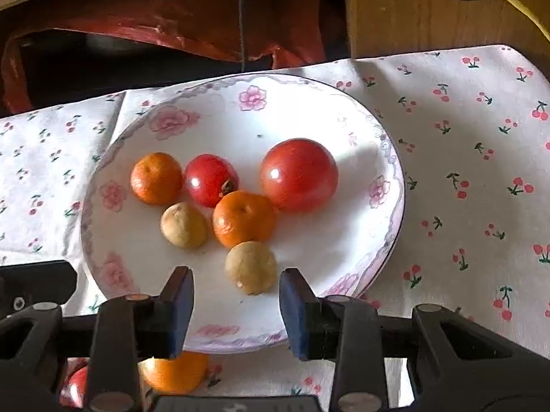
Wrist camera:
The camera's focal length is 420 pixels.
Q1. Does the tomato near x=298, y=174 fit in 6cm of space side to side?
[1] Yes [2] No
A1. [1] Yes

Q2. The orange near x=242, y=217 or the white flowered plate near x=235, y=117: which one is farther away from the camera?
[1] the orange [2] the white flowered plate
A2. [2] the white flowered plate

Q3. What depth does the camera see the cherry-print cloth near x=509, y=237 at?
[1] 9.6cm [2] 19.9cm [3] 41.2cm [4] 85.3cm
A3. [2] 19.9cm

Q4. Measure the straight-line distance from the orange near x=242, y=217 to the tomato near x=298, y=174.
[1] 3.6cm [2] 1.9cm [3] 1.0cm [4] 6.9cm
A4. [1] 3.6cm

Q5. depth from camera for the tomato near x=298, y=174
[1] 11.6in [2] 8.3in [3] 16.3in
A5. [2] 8.3in

